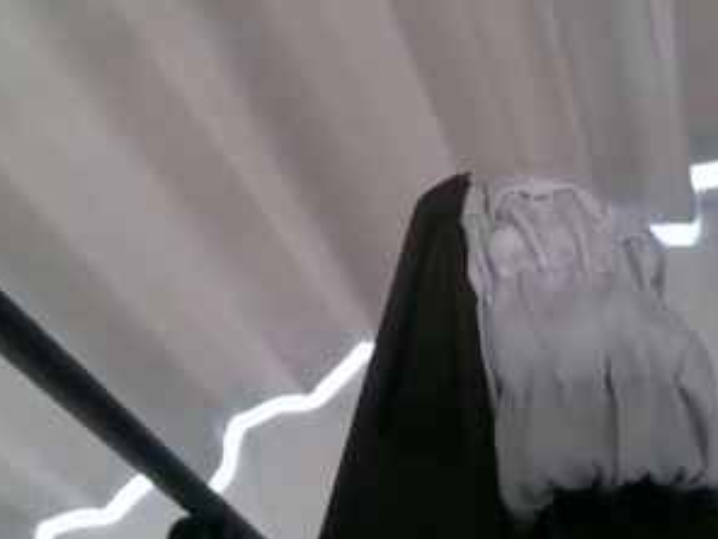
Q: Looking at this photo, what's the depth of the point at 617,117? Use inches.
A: 49.8 in
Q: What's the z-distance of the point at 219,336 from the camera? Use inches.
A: 52.7 in
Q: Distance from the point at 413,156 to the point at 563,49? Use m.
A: 0.271 m
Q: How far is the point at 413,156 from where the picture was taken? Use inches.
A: 47.0 in
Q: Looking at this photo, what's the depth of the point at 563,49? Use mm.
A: 1130 mm
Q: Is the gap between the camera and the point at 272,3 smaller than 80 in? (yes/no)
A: yes
